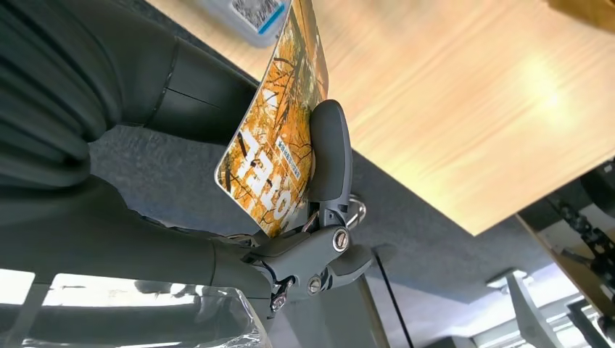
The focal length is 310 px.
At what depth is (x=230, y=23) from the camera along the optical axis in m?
0.18

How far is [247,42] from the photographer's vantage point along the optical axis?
0.622 ft
